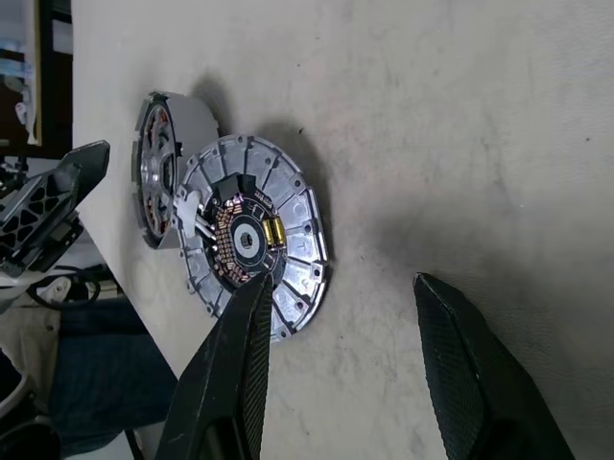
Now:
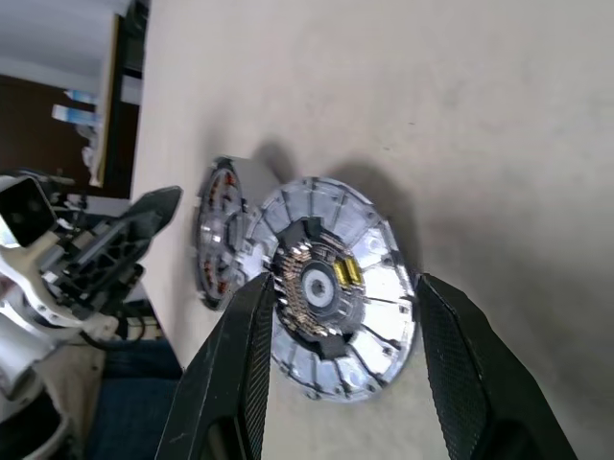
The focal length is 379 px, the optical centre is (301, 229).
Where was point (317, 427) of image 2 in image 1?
hidden
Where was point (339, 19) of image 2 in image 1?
out of view
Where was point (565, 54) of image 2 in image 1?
out of view
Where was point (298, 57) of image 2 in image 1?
out of view
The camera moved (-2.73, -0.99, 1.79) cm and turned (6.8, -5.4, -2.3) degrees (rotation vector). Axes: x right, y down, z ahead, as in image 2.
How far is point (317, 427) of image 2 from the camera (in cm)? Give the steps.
Same point in image 1: hidden, so can't triangulate
Depth ≈ 15.1 cm
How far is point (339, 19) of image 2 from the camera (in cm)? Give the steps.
Same point in image 1: out of view, so can't triangulate
Depth ≈ 16.2 cm
